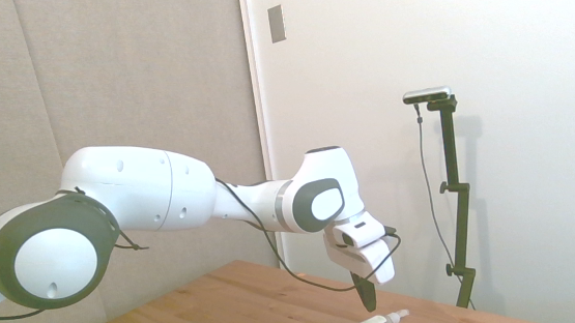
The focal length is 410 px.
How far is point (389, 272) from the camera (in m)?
0.718
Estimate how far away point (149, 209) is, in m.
0.498
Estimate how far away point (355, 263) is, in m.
0.777
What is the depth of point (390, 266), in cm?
71.9
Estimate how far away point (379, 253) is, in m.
0.711
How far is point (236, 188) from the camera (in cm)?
71.1
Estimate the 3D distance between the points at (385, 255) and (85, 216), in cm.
47.9
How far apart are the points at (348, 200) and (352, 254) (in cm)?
11.2
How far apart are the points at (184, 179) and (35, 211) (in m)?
0.167
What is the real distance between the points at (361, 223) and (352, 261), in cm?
8.9
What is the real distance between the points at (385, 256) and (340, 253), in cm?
13.1
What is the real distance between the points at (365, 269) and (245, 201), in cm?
25.0
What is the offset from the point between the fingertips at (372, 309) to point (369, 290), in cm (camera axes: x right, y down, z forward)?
-1.2, -4.4, -3.1
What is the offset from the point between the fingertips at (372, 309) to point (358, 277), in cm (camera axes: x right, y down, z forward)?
-3.2, -6.8, -3.1
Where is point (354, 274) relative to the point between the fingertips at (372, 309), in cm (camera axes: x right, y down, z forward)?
-3.9, -7.3, -1.8
